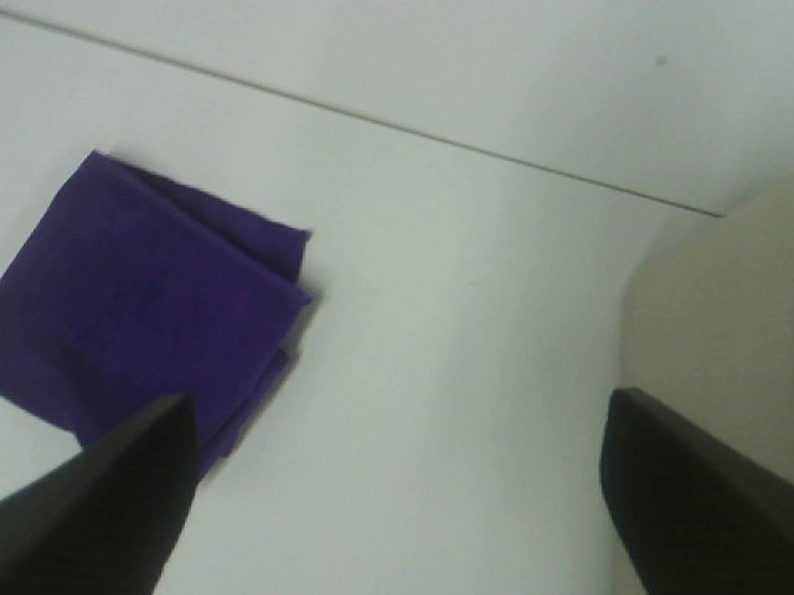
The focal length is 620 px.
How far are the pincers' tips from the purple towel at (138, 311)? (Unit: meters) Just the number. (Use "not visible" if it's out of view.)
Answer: 0.284
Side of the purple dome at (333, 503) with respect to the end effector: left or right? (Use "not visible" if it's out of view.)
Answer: not visible
